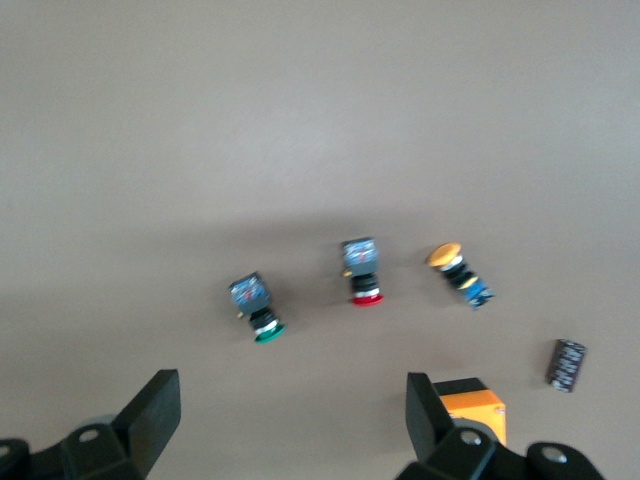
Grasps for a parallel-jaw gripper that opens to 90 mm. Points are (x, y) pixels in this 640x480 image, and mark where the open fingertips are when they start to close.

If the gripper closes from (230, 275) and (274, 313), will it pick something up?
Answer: No

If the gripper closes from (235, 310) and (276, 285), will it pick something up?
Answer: Yes

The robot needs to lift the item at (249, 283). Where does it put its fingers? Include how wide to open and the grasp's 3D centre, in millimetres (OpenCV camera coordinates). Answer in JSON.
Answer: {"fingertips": [[237, 314], [280, 295]], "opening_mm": 57, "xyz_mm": [-77, 77, 468]}

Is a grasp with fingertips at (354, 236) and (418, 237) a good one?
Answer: No

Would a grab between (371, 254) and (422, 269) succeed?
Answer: No

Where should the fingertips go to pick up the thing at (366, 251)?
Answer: [[335, 275], [382, 266]]

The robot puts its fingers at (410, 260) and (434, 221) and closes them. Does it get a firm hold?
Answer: No

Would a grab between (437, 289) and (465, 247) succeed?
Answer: Yes

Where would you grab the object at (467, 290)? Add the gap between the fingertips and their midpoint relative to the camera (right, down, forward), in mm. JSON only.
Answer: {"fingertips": [[441, 287], [472, 263]], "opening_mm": 48, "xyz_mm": [167, 42, 478]}

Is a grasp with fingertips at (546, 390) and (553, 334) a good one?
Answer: No

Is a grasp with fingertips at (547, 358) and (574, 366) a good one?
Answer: Yes

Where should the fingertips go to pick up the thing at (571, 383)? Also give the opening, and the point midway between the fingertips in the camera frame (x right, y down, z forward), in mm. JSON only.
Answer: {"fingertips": [[539, 352], [582, 371]], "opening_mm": 70, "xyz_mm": [317, 160, 509]}

